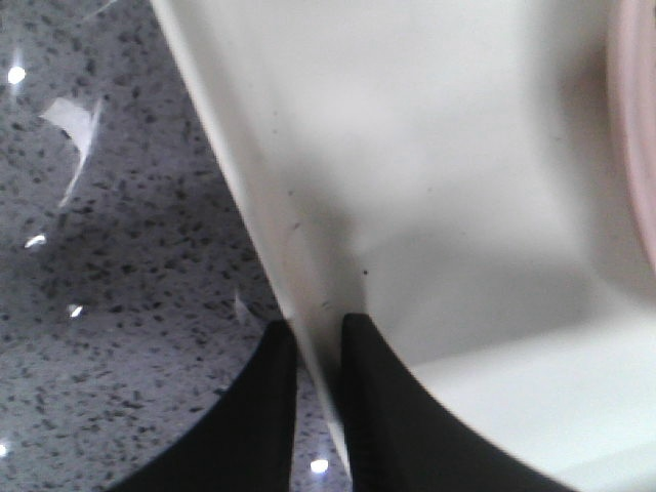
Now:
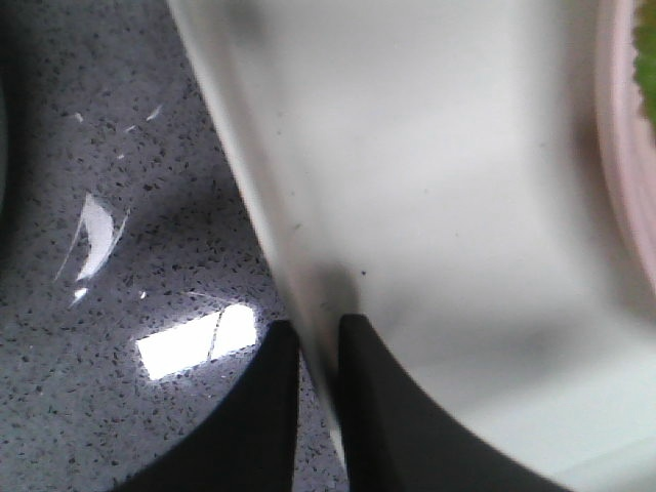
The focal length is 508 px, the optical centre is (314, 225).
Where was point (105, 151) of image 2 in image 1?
out of view
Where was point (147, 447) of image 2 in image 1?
out of view
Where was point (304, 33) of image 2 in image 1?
out of view
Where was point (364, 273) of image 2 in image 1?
moved
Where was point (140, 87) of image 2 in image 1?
out of view
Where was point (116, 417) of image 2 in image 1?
[53, 483]
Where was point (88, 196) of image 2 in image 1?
out of view
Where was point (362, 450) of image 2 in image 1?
on the gripper
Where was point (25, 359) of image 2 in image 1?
out of view
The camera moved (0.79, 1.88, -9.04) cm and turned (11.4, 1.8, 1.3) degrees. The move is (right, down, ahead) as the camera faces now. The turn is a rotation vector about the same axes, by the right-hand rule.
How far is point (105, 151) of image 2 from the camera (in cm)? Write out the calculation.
Match in image 1: out of view, so can't triangulate
Estimated depth ≈ 20.2 cm
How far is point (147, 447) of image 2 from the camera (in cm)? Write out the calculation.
Match in image 1: out of view, so can't triangulate
Estimated depth ≈ 21.2 cm
